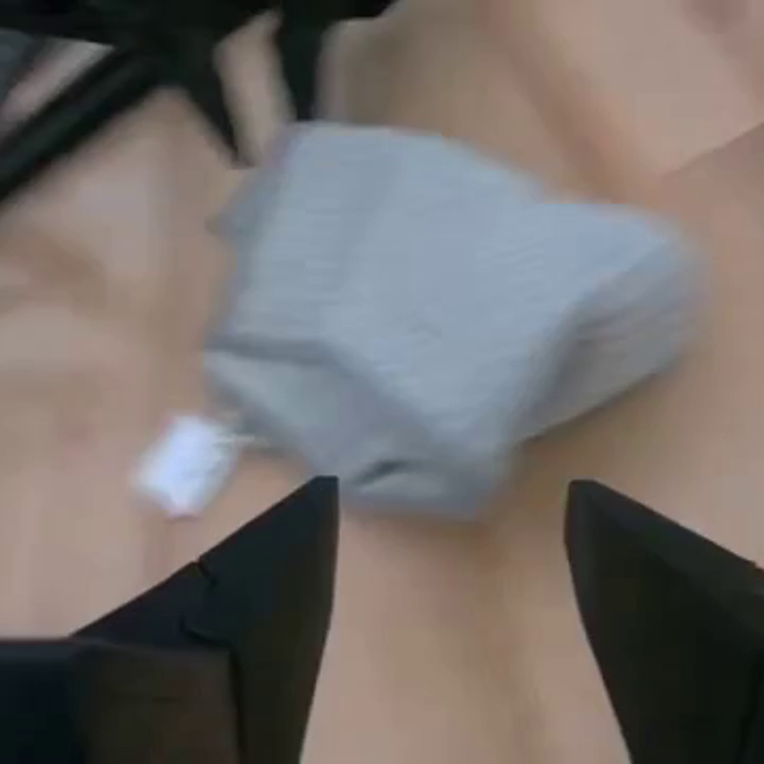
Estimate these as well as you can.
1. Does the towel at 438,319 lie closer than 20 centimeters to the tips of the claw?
yep
